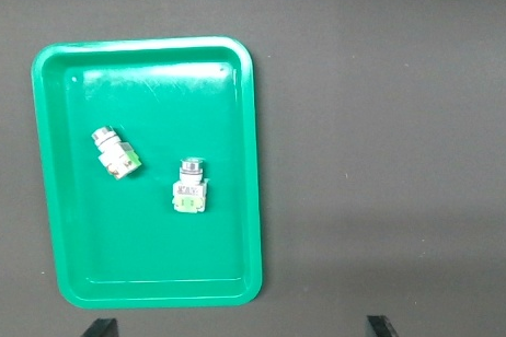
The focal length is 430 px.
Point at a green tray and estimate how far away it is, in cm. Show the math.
Pixel: (175, 97)
Edges: (141, 41), (153, 306)
Apparent size = √((153 − 141)² + (306 − 41)²) = 265 px
True size ≈ 32.7 cm
Depth = focal length × true size ÷ apparent size = 430 × 32.7 ÷ 265 = 53.1 cm
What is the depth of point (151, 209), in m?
0.554
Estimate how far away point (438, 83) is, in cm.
51.7
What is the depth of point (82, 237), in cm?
55.9
